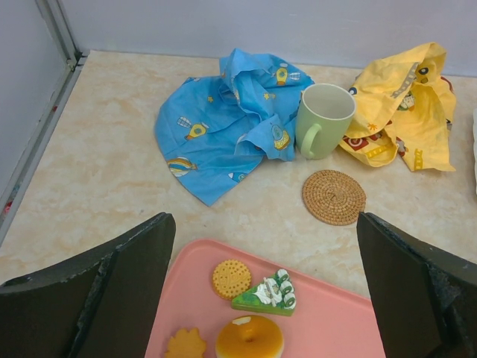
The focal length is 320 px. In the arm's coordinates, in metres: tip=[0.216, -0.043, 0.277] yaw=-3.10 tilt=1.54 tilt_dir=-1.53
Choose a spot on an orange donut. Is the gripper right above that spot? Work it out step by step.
Orange donut: pixel (249, 337)
Going straight down, the gripper lands at: (240, 335)
Error right in the picture ~ 0.010 m
Error up in the picture ~ -0.001 m
Picture right, in the arm's axes = (cos(yaw), sin(yaw)) = (cos(-3.10), sin(-3.10)) = (-0.999, -0.042)
Picture up, in the arm's axes = (-sin(yaw), cos(yaw)) = (0.042, -0.999)
Move = error right * picture right + error up * picture up = 0.010 * (-0.999, -0.042) + (-0.001) * (0.042, -0.999) = (-0.010, 0.001) m
Target = tip + move = (0.216, -0.043) + (-0.010, 0.001) = (0.206, -0.042) m
Distance to move = sqrt((-0.010)**2 + 0.001**2) = 0.010 m
Lined up (within 0.02 m)? 0.010 < 0.02, so yes
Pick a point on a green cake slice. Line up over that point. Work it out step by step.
Green cake slice: pixel (269, 297)
Going straight down, the gripper lands at: (240, 335)
Error right in the picture ~ 0.031 m
Error up in the picture ~ 0.039 m
Picture right, in the arm's axes = (cos(yaw), sin(yaw)) = (cos(-3.10), sin(-3.10)) = (-0.999, -0.042)
Picture up, in the arm's axes = (-sin(yaw), cos(yaw)) = (0.042, -0.999)
Move = error right * picture right + error up * picture up = 0.031 * (-0.999, -0.042) + 0.039 * (0.042, -0.999) = (-0.029, -0.040) m
Target = tip + move = (0.216, -0.043) + (-0.029, -0.040) = (0.187, -0.083) m
Distance to move = sqrt((-0.029)**2 + (-0.040)**2) = 0.049 m
Lined up before the move (within 0.02 m)? 0.049 >= 0.02, so no
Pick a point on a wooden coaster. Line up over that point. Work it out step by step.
Wooden coaster: pixel (335, 197)
Going straight down, the gripper lands at: (240, 335)
Error right in the picture ~ 0.137 m
Error up in the picture ~ 0.204 m
Picture right, in the arm's axes = (cos(yaw), sin(yaw)) = (cos(-3.10), sin(-3.10)) = (-0.999, -0.042)
Picture up, in the arm's axes = (-sin(yaw), cos(yaw)) = (0.042, -0.999)
Move = error right * picture right + error up * picture up = 0.137 * (-0.999, -0.042) + 0.204 * (0.042, -0.999) = (-0.128, -0.210) m
Target = tip + move = (0.216, -0.043) + (-0.128, -0.210) = (0.088, -0.253) m
Distance to move = sqrt((-0.128)**2 + (-0.210)**2) = 0.246 m
Lined up before the move (within 0.02 m)? 0.246 >= 0.02, so no
